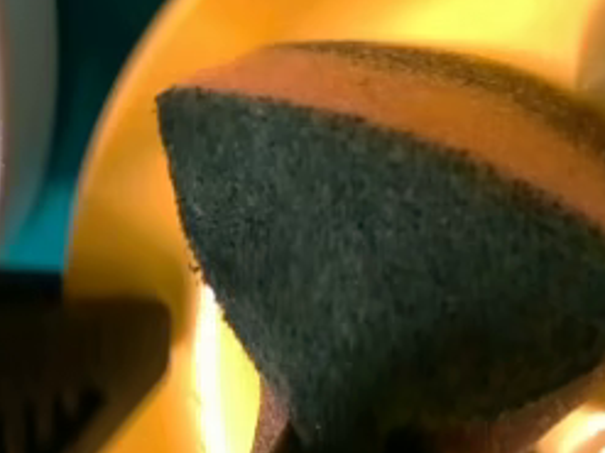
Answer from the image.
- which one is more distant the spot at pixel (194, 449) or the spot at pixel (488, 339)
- The spot at pixel (194, 449).
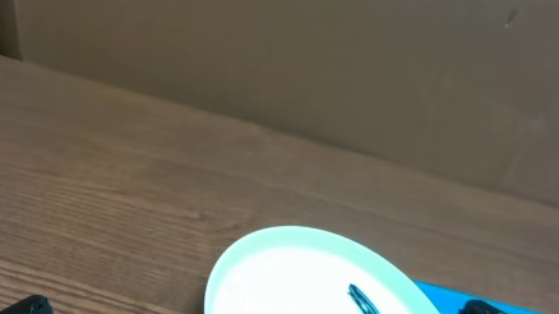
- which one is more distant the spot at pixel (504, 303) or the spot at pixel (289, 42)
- The spot at pixel (289, 42).
